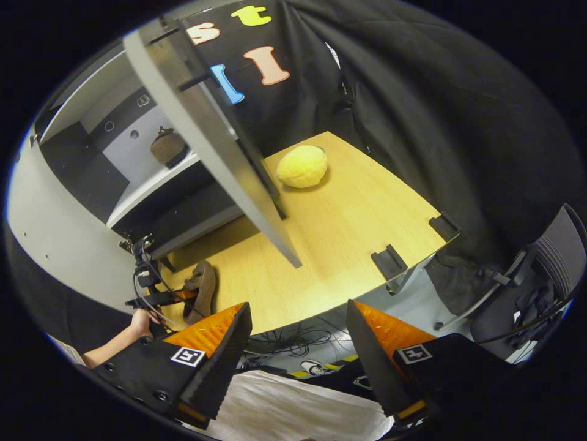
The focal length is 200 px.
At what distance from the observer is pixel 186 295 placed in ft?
1.32

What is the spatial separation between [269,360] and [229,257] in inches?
35.06

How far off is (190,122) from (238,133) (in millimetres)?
249

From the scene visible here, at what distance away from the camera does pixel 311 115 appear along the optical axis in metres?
0.98

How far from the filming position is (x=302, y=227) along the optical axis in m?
0.55

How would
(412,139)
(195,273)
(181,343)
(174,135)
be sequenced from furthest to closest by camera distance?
(412,139), (195,273), (174,135), (181,343)

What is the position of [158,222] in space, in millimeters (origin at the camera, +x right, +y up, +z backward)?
(-547, -3, -651)

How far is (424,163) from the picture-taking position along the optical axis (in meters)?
0.64

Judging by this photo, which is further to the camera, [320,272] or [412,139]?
[412,139]

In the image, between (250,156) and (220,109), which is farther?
(250,156)

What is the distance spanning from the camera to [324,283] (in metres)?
0.42

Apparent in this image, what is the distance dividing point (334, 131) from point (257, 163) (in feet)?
2.73

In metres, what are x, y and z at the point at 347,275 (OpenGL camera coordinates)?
(0.119, -0.138, -0.408)

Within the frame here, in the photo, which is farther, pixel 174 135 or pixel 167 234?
pixel 167 234

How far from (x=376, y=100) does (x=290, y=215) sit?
0.76 meters

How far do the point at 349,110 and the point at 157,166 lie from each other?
979 mm

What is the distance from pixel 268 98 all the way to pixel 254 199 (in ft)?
3.02

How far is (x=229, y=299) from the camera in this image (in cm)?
48.1

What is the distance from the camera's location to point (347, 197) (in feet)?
1.80

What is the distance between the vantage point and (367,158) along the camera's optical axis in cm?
61.8

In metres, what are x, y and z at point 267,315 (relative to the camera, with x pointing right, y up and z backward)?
(-0.065, -0.260, -0.420)

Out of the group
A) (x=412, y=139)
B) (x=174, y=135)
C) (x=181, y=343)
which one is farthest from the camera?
(x=412, y=139)

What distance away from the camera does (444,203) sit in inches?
25.19
